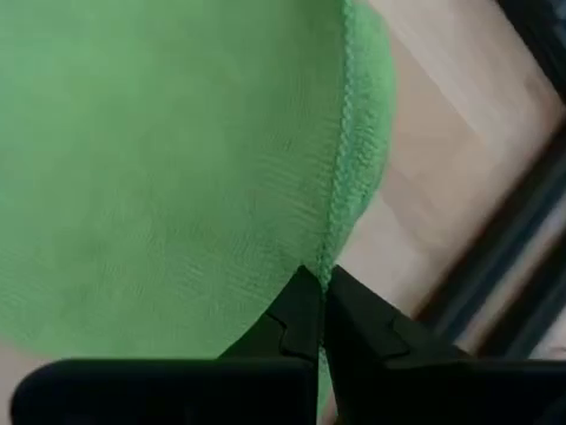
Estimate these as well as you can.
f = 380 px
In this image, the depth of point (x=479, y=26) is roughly 22.4 cm.
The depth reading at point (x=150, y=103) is 15.3 cm.
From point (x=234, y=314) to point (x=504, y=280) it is 17.8 cm.
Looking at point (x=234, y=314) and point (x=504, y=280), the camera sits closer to point (x=234, y=314).
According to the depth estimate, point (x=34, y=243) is 15.6 cm from the camera.
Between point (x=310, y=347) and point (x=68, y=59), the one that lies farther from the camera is point (x=68, y=59).
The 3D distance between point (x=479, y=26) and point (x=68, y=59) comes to 21.9 cm.
